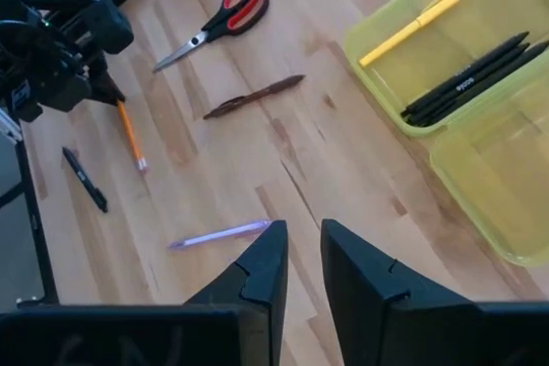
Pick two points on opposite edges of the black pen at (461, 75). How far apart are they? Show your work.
Actual span: about 14.4 cm
Edges: (402, 115), (527, 32)
Apparent span = sqrt((527 - 402)^2 + (115 - 32)^2) = 150 px
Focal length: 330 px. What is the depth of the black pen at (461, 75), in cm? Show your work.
Distance = focal length * actual span / apparent span = 330 * 14.4 / 150 = 31.7 cm
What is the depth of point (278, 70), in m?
0.420
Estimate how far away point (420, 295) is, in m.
0.061
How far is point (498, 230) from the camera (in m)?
0.304
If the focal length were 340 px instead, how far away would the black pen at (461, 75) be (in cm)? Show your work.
Distance = focal length * actual span / apparent span = 340 * 14.4 / 150 = 32.6 cm
